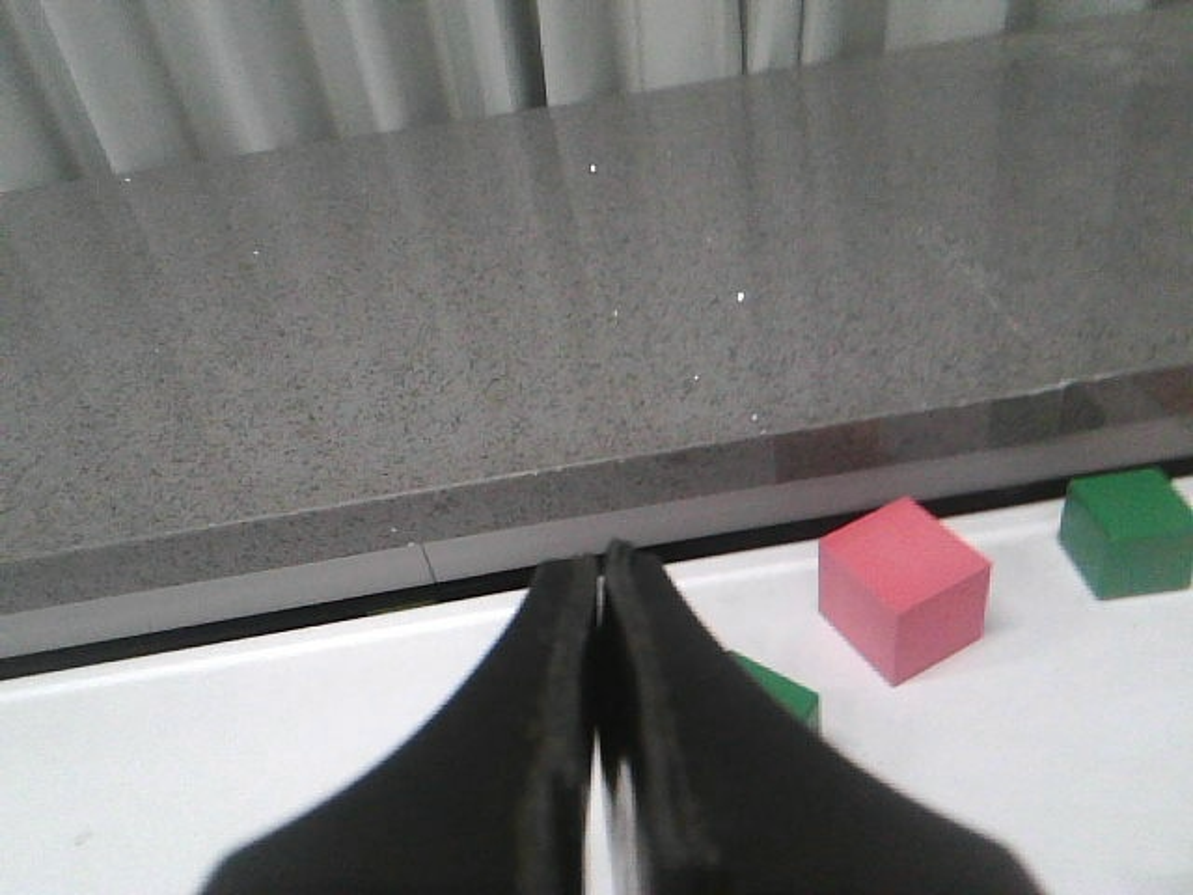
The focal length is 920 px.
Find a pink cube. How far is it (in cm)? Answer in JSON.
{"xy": [905, 586], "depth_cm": 45.1}
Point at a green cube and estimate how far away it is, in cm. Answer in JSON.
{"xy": [1124, 521], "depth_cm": 47.7}
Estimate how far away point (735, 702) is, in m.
0.08
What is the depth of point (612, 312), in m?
0.62
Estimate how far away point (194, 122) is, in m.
1.01
